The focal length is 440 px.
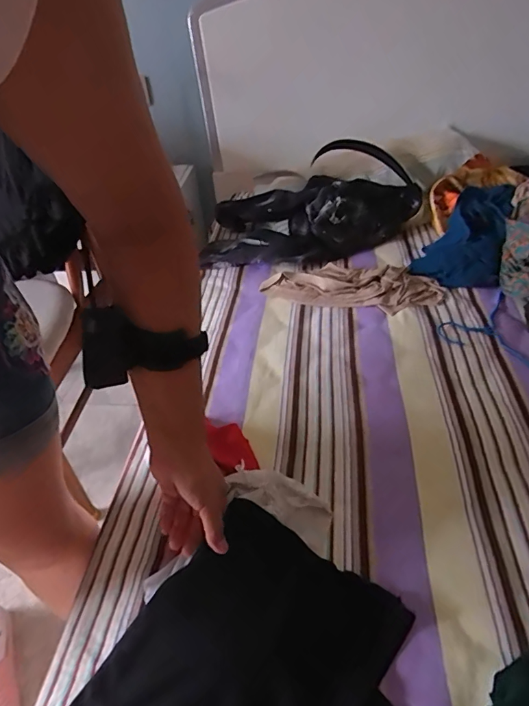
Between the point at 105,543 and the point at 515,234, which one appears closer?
the point at 105,543

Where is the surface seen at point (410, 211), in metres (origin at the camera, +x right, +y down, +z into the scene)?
(0.361, -0.351, 1.092)

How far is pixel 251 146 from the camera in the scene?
4.458 feet

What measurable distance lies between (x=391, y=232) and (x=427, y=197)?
135mm

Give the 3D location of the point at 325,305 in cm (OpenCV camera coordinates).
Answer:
(12.6, -9.8, 90.5)

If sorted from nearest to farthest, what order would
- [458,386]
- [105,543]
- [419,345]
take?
[105,543]
[458,386]
[419,345]

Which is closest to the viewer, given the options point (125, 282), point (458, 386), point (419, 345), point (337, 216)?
point (125, 282)

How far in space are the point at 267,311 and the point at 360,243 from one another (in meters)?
0.298

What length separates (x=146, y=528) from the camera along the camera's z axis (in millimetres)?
568

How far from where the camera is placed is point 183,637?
1.467 ft

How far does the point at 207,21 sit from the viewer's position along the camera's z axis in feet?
4.211

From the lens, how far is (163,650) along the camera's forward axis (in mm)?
438

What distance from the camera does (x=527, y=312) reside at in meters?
0.820

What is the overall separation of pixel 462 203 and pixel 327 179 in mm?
328

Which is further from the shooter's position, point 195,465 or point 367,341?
point 367,341

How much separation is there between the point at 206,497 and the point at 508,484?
408mm

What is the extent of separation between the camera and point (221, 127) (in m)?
1.419

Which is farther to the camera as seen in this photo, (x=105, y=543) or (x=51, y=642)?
(x=51, y=642)

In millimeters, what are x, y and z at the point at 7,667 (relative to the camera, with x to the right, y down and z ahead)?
(-478, 586, 819)

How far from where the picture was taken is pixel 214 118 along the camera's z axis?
1.358m

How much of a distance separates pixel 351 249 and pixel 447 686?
816mm

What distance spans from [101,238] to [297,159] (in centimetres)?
101.7

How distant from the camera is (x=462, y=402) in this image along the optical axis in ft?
2.299
